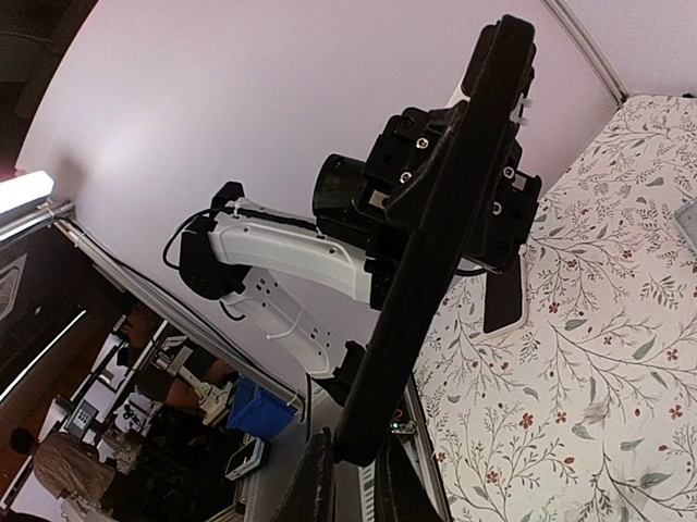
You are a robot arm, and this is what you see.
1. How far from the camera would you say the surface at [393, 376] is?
about 83 mm
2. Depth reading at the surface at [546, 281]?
about 499 mm
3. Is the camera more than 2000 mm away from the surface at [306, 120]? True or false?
false
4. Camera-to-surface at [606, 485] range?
about 244 mm
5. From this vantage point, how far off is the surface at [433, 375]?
about 567 mm
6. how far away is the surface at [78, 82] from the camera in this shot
about 562 mm
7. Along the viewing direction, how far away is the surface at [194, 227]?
about 361 mm
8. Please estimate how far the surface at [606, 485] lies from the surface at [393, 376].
about 334 mm
